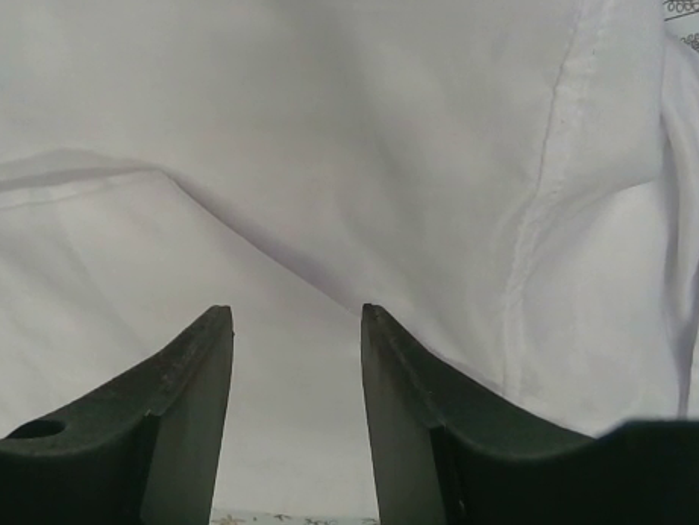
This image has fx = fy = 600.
[INFO] point (645, 360) camera distance: 26 centimeters
[INFO] camera depth of point (146, 184): 22 centimeters
[INFO] point (338, 337) z distance from camera: 26 centimeters
[INFO] point (149, 390) camera distance: 9 centimeters
[INFO] sensor-to-point (285, 455) distance: 30 centimeters
[INFO] point (440, 40) vs point (432, 512) nearer: Point (432, 512)
